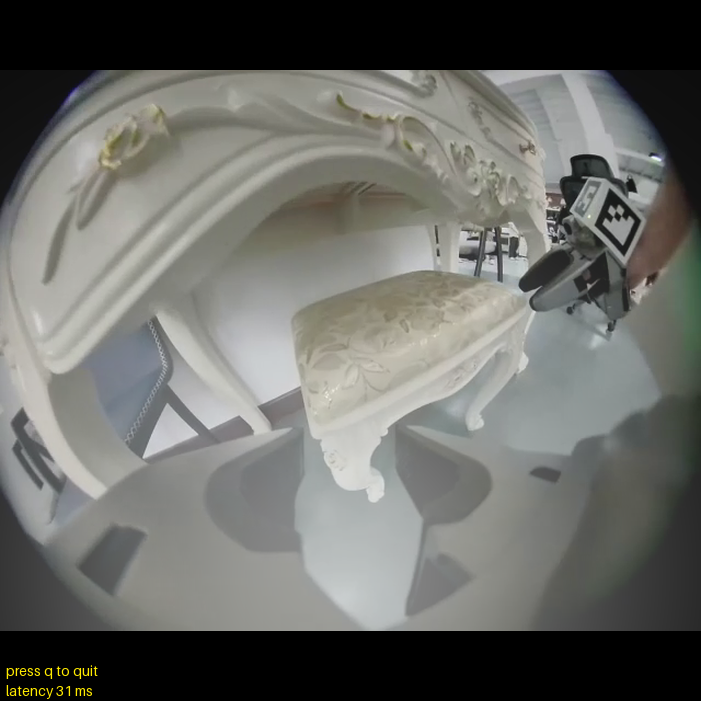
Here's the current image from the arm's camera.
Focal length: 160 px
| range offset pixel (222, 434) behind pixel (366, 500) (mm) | 148 |
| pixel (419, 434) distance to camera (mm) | 78 |
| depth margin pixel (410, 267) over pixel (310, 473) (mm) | 166 |
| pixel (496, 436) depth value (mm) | 297 |
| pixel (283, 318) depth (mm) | 400 |
